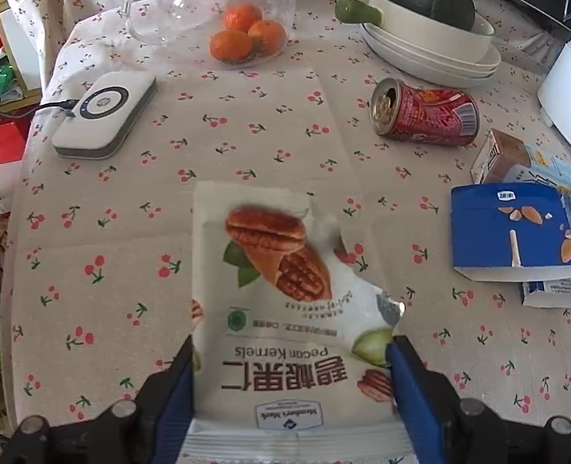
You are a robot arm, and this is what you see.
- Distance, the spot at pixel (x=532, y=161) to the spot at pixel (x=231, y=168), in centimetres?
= 22.2
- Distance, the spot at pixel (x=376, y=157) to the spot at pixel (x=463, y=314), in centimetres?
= 12.9
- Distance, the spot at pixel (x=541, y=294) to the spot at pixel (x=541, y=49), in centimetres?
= 51.0
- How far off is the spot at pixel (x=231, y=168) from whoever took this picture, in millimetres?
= 219
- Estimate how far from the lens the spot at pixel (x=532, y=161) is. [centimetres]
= 19.7
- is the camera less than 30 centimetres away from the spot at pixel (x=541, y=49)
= No.
